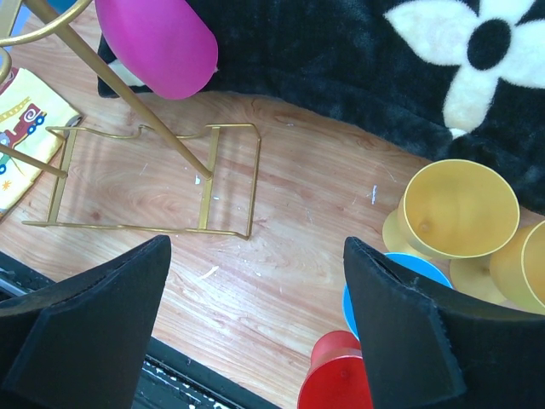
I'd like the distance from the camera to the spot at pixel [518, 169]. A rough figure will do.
0.30 m

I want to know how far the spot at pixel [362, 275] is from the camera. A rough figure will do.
0.12 m

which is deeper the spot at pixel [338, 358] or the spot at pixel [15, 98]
The spot at pixel [15, 98]

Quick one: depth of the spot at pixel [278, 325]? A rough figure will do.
0.43 m

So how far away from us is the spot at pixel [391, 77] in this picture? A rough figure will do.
0.31 m

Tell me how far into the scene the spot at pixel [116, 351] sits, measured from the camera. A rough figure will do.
0.10 m

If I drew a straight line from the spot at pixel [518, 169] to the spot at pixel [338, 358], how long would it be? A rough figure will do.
0.23 m

